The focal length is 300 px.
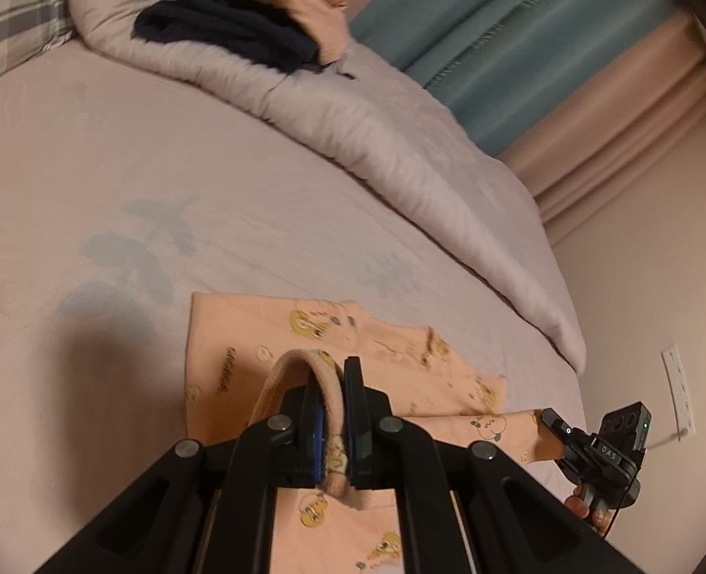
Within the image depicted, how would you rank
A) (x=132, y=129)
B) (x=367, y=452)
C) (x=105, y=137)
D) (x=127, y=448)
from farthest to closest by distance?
(x=132, y=129) → (x=105, y=137) → (x=127, y=448) → (x=367, y=452)

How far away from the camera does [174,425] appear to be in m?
0.14

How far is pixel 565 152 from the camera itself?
1000mm

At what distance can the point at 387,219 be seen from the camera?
41.0cm

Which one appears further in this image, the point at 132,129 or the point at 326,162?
the point at 326,162

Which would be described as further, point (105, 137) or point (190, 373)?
point (105, 137)

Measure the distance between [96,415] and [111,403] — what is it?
1.3 cm

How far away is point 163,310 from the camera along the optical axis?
0.559 ft

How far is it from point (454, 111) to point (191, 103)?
100.9 cm

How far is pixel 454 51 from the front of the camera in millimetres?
761

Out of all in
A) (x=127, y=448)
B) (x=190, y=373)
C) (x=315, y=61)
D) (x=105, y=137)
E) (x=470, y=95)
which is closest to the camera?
(x=127, y=448)

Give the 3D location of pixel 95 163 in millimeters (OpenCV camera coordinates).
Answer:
(-218, -108, 169)

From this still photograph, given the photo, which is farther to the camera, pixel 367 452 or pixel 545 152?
pixel 545 152

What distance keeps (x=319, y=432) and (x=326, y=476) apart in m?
0.01

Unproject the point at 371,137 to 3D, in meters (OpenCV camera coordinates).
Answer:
(0.027, -0.201, 0.369)

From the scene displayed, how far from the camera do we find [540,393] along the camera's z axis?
49.7cm

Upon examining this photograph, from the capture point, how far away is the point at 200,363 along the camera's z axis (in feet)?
0.55

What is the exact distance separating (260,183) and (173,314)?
0.562 feet

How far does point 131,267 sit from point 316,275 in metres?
0.16

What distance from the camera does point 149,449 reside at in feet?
0.41

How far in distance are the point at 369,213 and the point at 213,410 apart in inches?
12.05

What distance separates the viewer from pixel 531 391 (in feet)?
1.55

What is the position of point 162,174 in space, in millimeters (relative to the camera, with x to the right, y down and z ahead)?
(-167, -101, 214)
